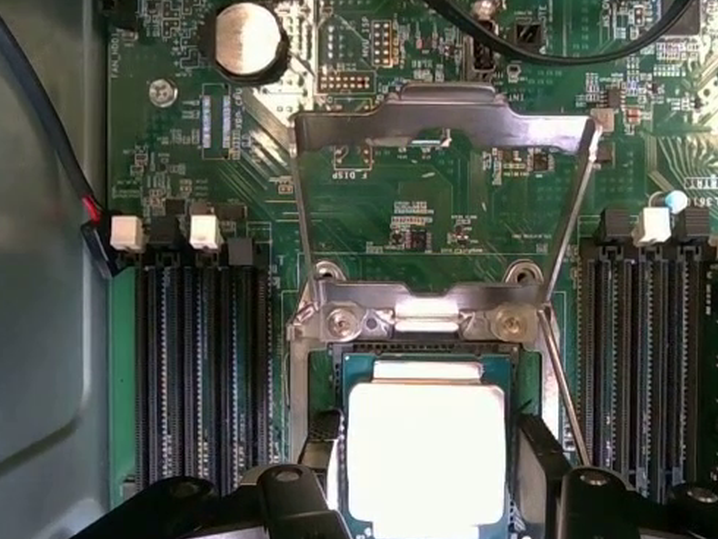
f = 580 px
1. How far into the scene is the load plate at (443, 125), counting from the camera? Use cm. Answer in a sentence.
The estimated depth of the load plate at (443, 125) from the camera is 11.1 cm.
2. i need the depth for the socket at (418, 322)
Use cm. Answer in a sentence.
In camera coordinates, the socket at (418, 322) has a depth of 15.7 cm.
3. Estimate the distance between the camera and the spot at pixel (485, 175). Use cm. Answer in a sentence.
Measured from the camera, the spot at pixel (485, 175) is 16.1 cm away.
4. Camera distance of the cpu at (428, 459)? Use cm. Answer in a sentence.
Measured from the camera, the cpu at (428, 459) is 15.6 cm away.
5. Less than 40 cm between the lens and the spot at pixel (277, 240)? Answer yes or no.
yes
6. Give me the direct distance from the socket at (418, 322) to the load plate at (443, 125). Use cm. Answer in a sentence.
Going straight from the socket at (418, 322) to the load plate at (443, 125) covers 6.3 cm.
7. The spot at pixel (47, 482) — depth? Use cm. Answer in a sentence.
Seen from the camera, the spot at pixel (47, 482) lies at a depth of 14.3 cm.
